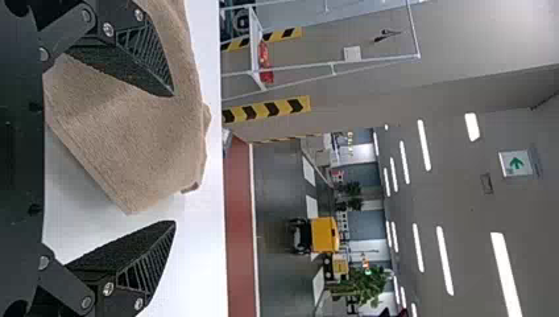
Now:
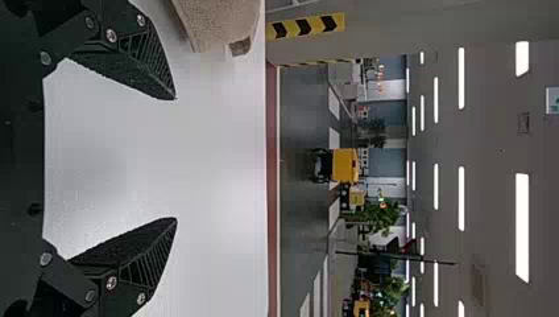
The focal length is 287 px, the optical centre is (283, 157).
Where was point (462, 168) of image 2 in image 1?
[439, 227]
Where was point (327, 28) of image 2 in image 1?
[294, 109]
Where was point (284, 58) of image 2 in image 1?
[255, 137]
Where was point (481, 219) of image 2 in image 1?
[468, 282]
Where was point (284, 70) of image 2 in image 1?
[256, 146]
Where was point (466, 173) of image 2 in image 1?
[444, 233]
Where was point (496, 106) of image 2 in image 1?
[459, 167]
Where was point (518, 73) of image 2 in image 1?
[472, 138]
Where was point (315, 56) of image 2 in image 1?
[285, 133]
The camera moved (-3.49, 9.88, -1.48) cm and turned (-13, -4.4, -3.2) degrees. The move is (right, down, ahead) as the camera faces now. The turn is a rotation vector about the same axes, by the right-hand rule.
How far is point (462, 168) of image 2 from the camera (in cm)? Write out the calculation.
In image 1: (439, 227)
Lens distortion: small
Corrected for the turn = (439, 227) rotated by (13, 4.4, 3.2) degrees = (461, 171)
Parallax in y = 171 - 168 = 3 px, too small to triangulate
Depth ≈ 572.5 cm
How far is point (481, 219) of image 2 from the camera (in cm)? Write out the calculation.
In image 1: (468, 282)
Lens distortion: small
Corrected for the turn = (468, 282) rotated by (13, 4.4, 3.2) degrees = (480, 225)
Parallax in y = 225 - 219 = 6 px, too small to triangulate
Depth ≈ 470.4 cm
